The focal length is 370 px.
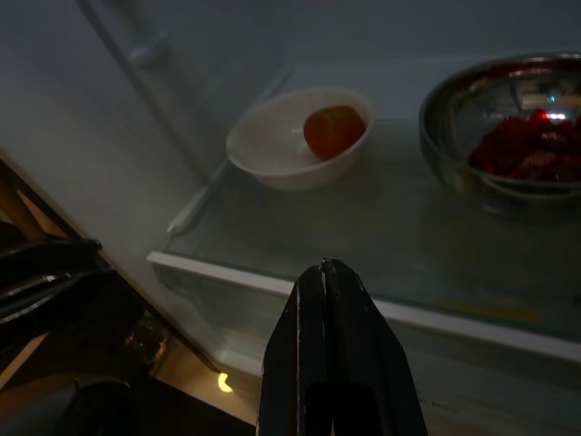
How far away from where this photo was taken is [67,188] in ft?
0.994

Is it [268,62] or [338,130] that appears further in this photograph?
[268,62]

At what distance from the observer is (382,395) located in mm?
63

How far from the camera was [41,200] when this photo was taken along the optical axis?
0.292m

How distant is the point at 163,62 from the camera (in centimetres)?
36.7

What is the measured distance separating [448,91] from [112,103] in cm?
29.0

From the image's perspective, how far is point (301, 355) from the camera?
0.230ft

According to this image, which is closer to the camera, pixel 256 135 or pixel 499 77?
pixel 499 77

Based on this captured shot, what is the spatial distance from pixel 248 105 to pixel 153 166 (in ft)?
0.557

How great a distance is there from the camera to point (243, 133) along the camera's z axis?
0.409 meters

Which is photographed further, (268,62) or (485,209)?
(268,62)

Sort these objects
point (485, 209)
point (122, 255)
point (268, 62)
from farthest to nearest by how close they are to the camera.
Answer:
point (268, 62), point (122, 255), point (485, 209)

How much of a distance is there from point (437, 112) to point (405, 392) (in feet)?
0.916

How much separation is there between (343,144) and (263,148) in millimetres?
101

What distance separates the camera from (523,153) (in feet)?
0.880

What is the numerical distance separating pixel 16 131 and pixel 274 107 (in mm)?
253

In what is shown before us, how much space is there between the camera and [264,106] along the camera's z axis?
0.430 metres

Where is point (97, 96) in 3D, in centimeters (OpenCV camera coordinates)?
(-16.6, -10.1, 31.5)

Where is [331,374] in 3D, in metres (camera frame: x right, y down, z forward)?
(0.008, 0.030, 0.069)

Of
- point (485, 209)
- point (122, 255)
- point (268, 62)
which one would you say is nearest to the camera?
point (485, 209)

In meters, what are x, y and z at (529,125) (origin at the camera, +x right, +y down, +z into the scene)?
(0.184, -0.068, 0.282)

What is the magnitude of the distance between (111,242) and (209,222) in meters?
0.111

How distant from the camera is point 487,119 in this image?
0.302 meters
